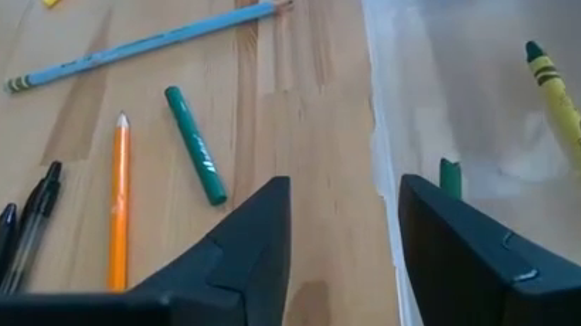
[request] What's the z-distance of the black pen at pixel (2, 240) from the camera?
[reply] 0.219 m
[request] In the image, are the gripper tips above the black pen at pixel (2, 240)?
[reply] yes
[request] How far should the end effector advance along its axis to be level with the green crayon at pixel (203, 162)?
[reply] 0.096 m
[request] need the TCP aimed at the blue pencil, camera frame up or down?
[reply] up
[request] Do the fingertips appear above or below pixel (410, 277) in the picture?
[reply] above
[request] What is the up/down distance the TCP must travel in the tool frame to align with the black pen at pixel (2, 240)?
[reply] 0.077 m down
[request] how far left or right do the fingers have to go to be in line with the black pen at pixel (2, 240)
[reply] 0.155 m to the left
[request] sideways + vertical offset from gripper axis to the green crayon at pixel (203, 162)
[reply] 0.057 m to the left, 0.040 m down
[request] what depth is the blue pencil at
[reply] 0.259 m
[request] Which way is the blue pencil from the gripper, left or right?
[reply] left
